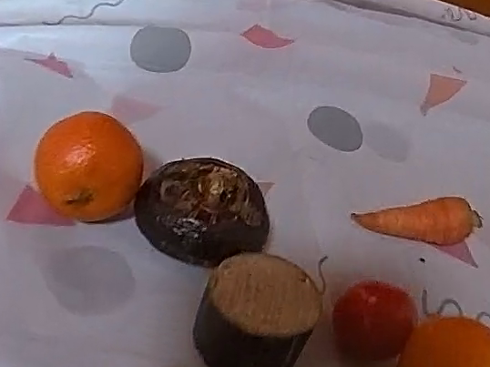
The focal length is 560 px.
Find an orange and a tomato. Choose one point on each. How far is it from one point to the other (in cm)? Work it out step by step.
Orange: at (88, 158), depth ≈ 18.0 cm
Tomato: at (372, 318), depth ≈ 17.8 cm
Gap in the image plane ≈ 10.7 cm
Depth gap = 18.0 - 17.8 = 0.2 cm
Straight-line distance = √(gap in the image plane² + depth gap²) = √(10.7² + 0.2²) = 10.7 cm
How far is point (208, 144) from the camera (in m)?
0.25
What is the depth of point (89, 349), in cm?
16.4
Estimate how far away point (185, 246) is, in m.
0.19
